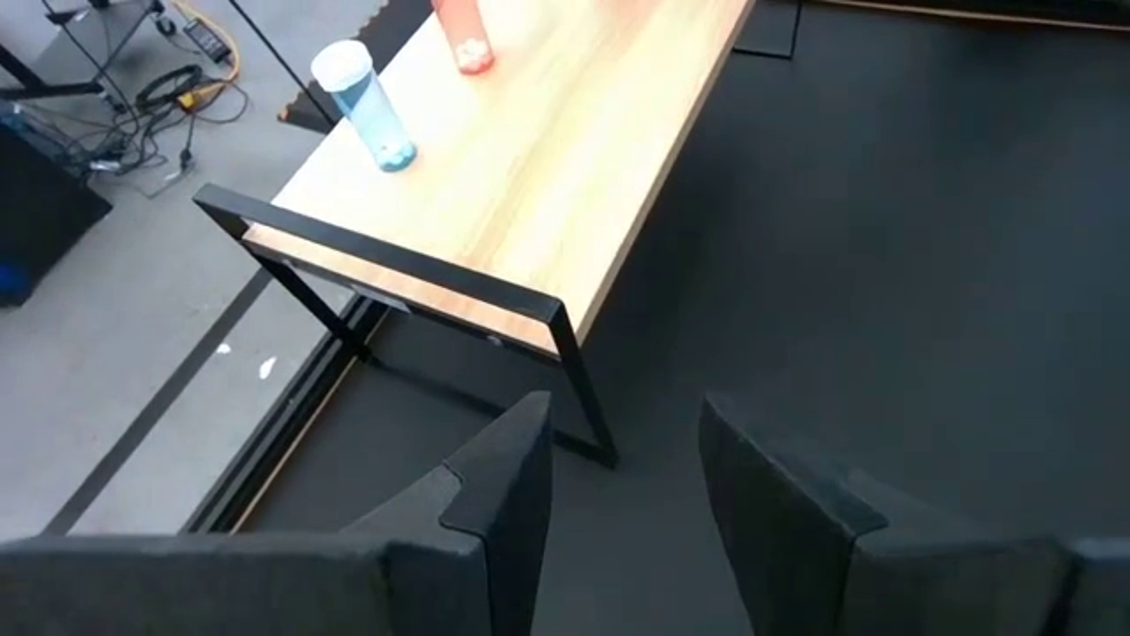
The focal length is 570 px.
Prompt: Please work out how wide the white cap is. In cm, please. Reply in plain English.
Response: The white cap measures 2.8 centimetres across.

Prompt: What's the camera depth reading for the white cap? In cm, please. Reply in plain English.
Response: The white cap lies at roughly 26.2 centimetres from the camera.

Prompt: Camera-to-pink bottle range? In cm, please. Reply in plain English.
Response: The pink bottle is at a depth of 31.9 centimetres.

